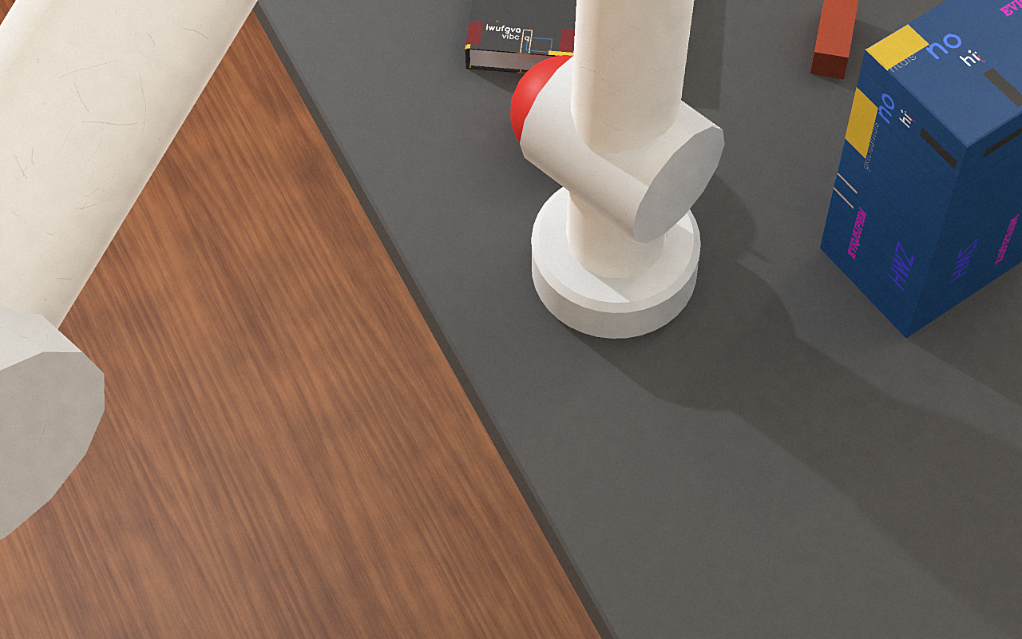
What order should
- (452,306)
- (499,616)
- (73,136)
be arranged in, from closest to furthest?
1. (73,136)
2. (452,306)
3. (499,616)

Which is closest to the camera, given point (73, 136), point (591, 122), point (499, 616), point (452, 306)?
point (73, 136)

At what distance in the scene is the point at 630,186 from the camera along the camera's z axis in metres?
0.95

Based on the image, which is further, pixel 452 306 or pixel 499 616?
pixel 499 616

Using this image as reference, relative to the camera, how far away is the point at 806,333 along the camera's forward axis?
1.06 meters

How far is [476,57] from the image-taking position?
3.797ft

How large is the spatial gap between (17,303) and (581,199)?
0.51 metres

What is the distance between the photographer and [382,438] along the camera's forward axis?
1.91 meters

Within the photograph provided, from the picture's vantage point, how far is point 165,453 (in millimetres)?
1907

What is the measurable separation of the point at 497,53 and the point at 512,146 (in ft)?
0.20

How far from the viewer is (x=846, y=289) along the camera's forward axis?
42.51 inches

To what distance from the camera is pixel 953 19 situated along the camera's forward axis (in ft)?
3.12

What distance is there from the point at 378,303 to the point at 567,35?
2.866 feet

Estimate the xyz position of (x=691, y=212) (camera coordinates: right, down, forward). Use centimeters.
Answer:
(10.1, -5.9, 107.1)

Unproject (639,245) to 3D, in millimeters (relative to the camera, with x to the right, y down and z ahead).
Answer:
(68, -39, 1021)

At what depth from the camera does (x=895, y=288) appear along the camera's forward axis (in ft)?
3.42

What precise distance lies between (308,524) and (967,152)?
107.2 cm

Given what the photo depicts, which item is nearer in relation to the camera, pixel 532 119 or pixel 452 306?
pixel 532 119

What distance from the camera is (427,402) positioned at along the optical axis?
76.12 inches

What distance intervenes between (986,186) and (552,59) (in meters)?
0.27

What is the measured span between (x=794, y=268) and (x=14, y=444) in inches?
25.73

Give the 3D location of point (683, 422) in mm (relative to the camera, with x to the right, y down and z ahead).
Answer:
(93, 56, 1037)
